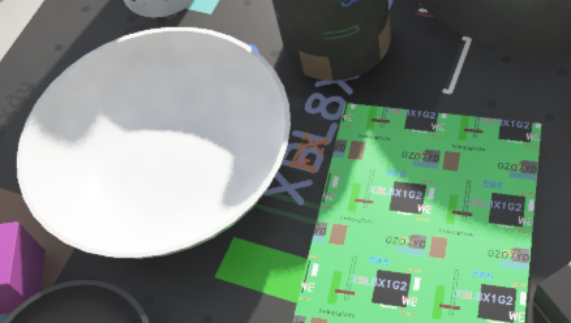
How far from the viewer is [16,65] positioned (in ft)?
1.962

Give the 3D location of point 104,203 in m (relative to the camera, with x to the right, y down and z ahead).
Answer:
(-0.111, 0.026, 0.516)

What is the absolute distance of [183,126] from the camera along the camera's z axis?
0.541 meters

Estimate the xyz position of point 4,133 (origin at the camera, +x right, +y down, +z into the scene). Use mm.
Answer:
(-187, -19, 567)

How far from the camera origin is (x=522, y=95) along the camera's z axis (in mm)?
517

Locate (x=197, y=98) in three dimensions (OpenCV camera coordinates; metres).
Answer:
(-0.057, -0.042, 0.546)

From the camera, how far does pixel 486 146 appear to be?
0.485 meters

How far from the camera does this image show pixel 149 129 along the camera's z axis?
544 millimetres

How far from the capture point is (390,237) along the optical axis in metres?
0.464

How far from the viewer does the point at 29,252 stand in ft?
1.607

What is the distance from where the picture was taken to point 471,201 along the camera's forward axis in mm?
467

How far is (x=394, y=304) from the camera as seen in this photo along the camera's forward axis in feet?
1.451
